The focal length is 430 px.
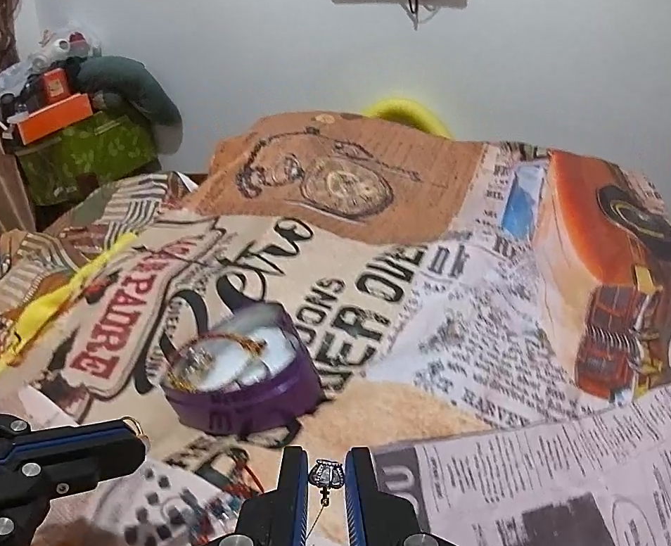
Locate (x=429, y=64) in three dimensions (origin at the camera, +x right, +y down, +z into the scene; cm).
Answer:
(29.3, -66.6, 123.7)

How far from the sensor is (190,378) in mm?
265

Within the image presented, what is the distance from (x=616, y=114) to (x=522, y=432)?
127.3cm

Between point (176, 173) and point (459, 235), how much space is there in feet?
2.571

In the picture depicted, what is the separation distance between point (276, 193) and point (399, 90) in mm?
929

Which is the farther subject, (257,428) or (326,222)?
(326,222)

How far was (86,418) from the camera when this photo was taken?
270mm

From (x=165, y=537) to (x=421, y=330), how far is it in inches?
9.03

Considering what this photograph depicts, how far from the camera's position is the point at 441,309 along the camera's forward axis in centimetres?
34.3

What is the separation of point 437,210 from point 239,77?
119.4cm

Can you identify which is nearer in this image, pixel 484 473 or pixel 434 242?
pixel 484 473

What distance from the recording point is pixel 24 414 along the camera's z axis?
0.846ft

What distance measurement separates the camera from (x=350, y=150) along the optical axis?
690mm

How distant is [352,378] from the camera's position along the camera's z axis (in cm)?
27.7

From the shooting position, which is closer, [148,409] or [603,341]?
[148,409]

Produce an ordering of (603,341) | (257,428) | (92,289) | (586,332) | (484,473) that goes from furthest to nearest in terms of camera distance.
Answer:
(92,289) → (586,332) → (603,341) → (257,428) → (484,473)

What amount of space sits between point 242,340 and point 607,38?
133.1 centimetres

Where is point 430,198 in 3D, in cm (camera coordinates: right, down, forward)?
(13.9, -11.2, 62.7)

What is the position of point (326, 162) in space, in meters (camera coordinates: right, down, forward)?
(-0.013, -0.166, 0.634)

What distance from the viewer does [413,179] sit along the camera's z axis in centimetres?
66.3

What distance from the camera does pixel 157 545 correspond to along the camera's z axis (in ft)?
0.551

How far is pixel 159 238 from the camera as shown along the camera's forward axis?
0.520 metres

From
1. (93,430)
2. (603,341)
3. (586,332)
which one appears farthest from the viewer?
(586,332)
